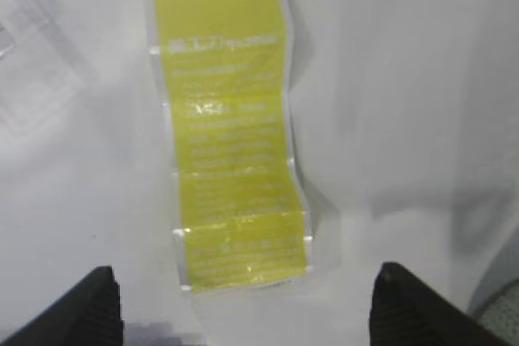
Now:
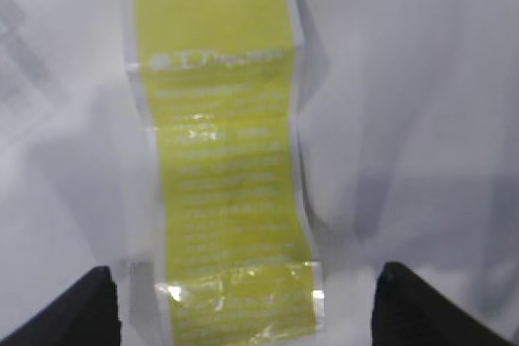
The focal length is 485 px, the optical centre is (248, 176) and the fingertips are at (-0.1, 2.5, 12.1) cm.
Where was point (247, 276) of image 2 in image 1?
[248, 223]
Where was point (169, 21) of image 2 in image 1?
[184, 11]
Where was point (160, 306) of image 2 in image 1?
[178, 249]
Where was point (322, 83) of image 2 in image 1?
[309, 66]
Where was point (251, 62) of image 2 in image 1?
[250, 46]
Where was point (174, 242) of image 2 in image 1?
[187, 197]
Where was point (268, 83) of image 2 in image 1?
[265, 65]
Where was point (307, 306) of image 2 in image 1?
[299, 249]
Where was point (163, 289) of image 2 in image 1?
[180, 234]
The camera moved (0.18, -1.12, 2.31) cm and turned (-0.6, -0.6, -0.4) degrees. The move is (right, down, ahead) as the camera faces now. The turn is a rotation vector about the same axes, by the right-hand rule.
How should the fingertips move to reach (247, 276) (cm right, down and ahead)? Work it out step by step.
Match in image 1: (248, 223)
Lens distortion: small
Corrected for the turn = (248, 223) rotated by (0.6, 0.6, 0.4) degrees = (253, 218)
Disparity in y = 218 − 276 = -58 px
Pixels from centre = 218 − 176 = 42 px
Depth = (focal length × move down − pixels from centre × move ahead) ÷ disparity = (485 × (-1.12) − 42 × 2.31) ÷ (-58) = (-543.2 − 97.02) ÷ (-58) = -640.22 ÷ (-58) = 11.0 cm
Right of the camera = (x − centre x) × depth ÷ focal length = (247 − 248) × 11.0 ÷ 485 = 0.0 cm
Down from the camera = (y − centre y) × depth ÷ focal length = (276 − 176) × 11.0 ÷ 485 = 2.3 cm
Offset = (right, down, depth) − fingertips = (0.0, 2.3, 11.0) − (-0.1, 2.5, 12.1) = (0.1, -0.2, -1.1) cm
Between the fingers? yes
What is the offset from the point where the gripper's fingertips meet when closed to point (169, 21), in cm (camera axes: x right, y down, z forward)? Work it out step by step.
Match in image 1: (184, 11)
Lens distortion: small
Corrected for the turn = (184, 11) rotated by (0.6, 0.6, 0.4) degrees = (190, 5)
Disparity in x = 190 − 169 = 21 px
Pixels from centre = 190 − 248 = -58 px
Depth = (focal length × move right − pixels from centre × move ahead) ÷ disparity = (485 × 0.18 − (-58) × 2.31) ÷ 21 = (87.3 − (-133.98)) ÷ 21 = 221.28 ÷ 21 = 10.5 cm
Right of the camera = (x − centre x) × depth ÷ focal length = (169 − 248) × 10.5 ÷ 485 = -1.7 cm
Down from the camera = (y − centre y) × depth ÷ focal length = (21 − 176) × 10.5 ÷ 485 = -3.4 cm
Offset = (right, down, depth) − fingertips = (-1.7, -3.4, 10.5) − (-0.1, 2.5, 12.1) = (-1.6, -5.9, -1.6) cm
Between the fingers? no
